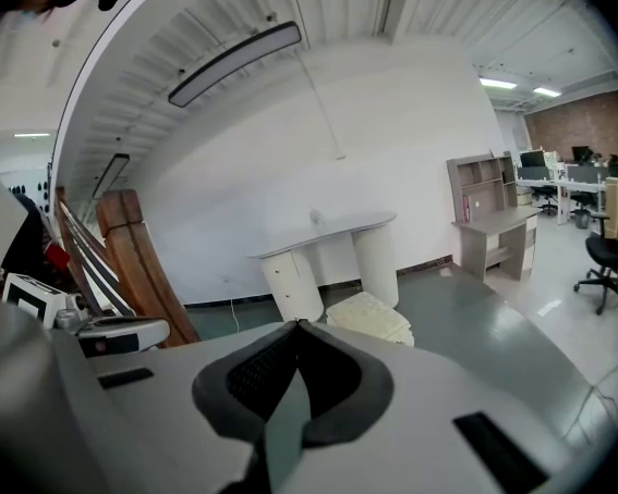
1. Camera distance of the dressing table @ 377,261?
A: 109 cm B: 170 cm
A
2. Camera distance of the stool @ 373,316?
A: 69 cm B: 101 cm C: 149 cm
A
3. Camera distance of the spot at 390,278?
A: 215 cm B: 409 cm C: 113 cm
C
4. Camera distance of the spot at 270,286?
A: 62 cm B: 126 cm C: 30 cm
B
